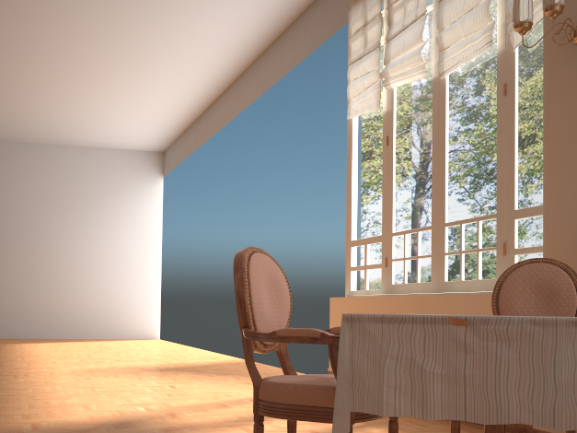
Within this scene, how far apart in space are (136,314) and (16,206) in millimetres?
3299

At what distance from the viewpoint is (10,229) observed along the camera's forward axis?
53.5 feet

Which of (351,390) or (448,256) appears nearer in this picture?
(351,390)

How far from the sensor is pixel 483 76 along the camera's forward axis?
551 centimetres

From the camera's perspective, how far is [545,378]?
2.28 meters

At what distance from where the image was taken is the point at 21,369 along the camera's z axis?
8.42 m

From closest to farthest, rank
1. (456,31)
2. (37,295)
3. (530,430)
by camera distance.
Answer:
1. (530,430)
2. (456,31)
3. (37,295)

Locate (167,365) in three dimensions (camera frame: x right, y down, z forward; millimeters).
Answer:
(-1438, 1760, 9522)

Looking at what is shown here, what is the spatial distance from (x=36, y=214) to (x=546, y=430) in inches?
560

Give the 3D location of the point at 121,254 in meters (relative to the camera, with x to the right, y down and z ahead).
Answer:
(-3.50, 0.80, 16.97)

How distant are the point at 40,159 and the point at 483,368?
15.4m

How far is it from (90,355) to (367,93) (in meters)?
6.10

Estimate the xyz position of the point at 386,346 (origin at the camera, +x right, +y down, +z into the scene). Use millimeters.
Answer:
(299, 396, 2478)

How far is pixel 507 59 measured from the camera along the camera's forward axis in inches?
207

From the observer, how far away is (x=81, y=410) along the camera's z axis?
17.2 ft

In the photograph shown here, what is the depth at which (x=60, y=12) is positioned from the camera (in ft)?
30.6

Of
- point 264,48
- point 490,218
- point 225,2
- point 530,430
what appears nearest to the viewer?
point 530,430

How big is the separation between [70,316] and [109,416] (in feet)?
39.5

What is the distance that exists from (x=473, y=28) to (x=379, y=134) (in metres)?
1.62

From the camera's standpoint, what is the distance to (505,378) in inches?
91.2

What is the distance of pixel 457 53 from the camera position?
18.9 feet

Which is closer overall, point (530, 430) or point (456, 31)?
point (530, 430)

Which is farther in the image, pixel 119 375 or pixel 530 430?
pixel 119 375
